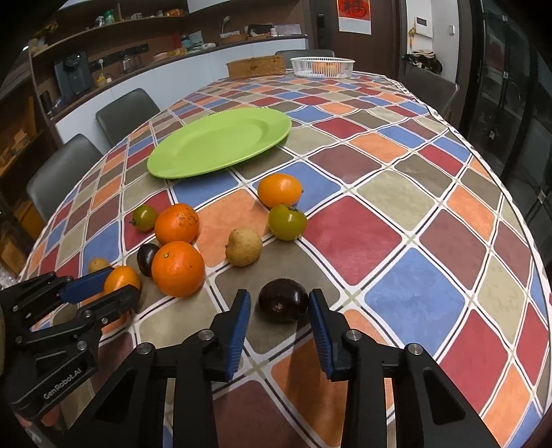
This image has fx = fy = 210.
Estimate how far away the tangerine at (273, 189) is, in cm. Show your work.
Physical size ≈ 3.8 cm
Endpoints: (257, 191), (301, 188)
Apparent size = √((301 − 257)² + (191 − 188)²) = 44 px
Distance = focal length × physical size / apparent size = 210 × 3.8 / 44 = 18.1 cm
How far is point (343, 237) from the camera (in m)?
0.162
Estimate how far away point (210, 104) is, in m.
0.482
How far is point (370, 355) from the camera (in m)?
0.064
